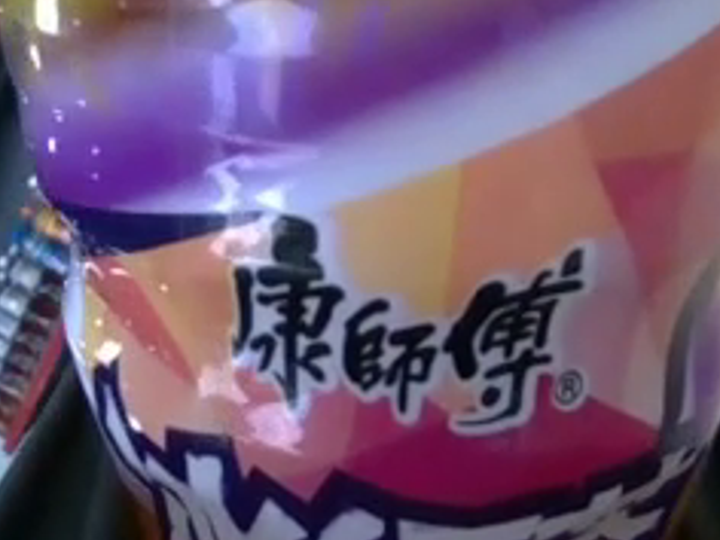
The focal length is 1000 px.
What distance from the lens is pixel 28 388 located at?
2.046 m

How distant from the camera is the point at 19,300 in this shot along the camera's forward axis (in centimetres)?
199.9

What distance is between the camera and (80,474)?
92 millimetres

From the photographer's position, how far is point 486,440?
0.231 ft

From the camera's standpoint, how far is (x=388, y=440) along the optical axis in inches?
2.74
